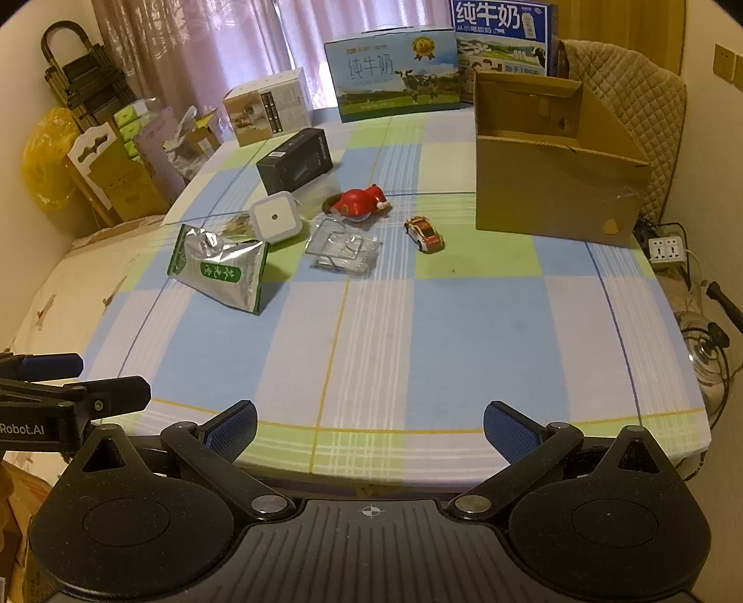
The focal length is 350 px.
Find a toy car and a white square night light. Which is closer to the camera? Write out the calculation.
Toy car: at (425, 234), depth ≈ 39.9 cm
White square night light: at (275, 221), depth ≈ 44.3 cm
Comparison: 39.9 < 44.3
Answer: toy car
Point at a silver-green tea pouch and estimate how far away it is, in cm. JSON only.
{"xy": [218, 269], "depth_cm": 38.7}
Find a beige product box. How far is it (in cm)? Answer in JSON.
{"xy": [267, 107], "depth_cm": 64.7}
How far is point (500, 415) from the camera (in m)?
0.11
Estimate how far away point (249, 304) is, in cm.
38.6
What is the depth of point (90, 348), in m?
0.41
